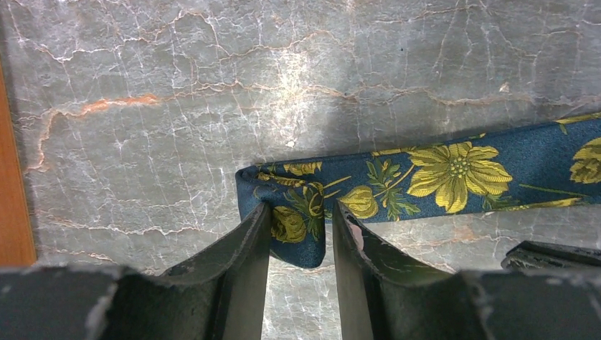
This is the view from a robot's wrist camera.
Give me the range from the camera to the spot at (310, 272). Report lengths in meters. 0.193 m
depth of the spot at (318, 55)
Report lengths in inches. 6.0 in
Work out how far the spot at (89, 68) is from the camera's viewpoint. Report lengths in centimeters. 17.9 cm
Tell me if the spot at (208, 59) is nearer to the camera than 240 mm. Yep
